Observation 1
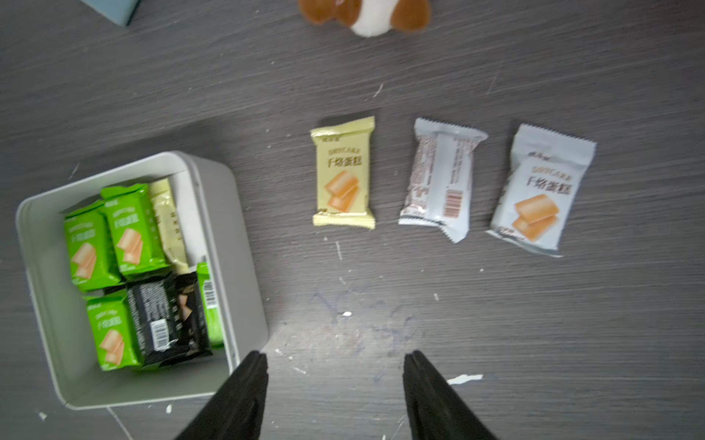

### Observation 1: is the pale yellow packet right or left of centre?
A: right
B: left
B: left

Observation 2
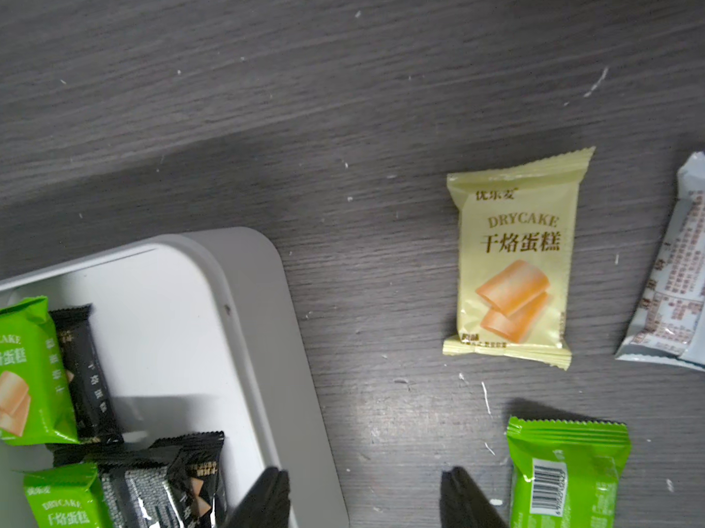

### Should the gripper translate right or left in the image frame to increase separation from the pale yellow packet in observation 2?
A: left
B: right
A: left

